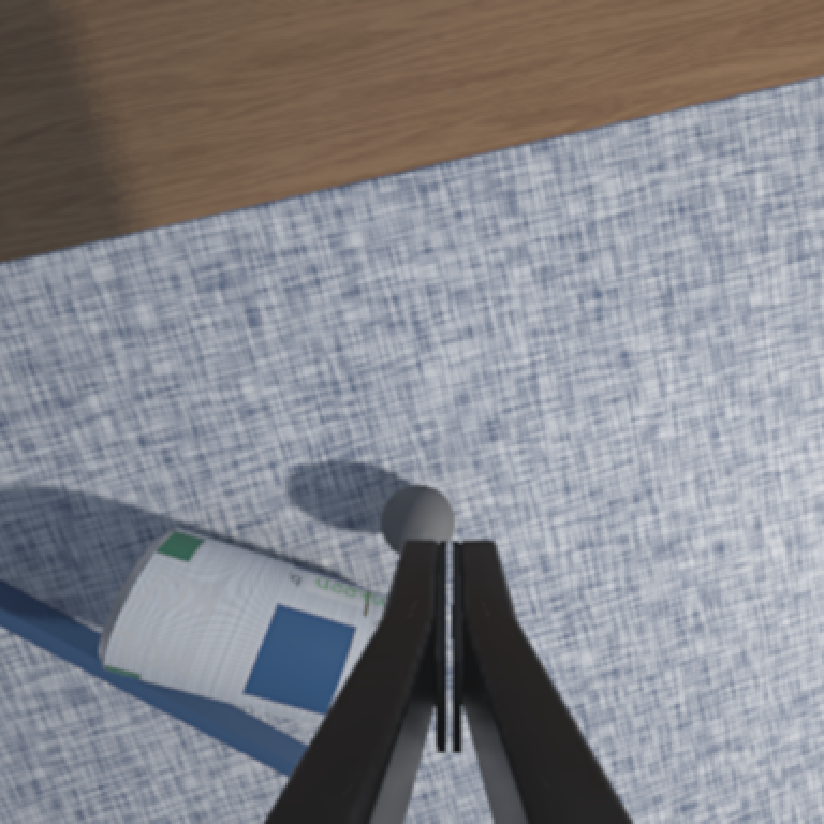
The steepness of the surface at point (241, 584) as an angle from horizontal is 60 deg.
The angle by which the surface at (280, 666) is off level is 11 deg.
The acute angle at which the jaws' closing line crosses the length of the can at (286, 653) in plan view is 22 deg.
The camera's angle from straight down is 8 deg.
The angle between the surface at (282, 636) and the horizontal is 32 deg.
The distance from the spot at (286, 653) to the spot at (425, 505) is 9.1 cm.
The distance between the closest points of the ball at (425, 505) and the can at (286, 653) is 2.2 cm.
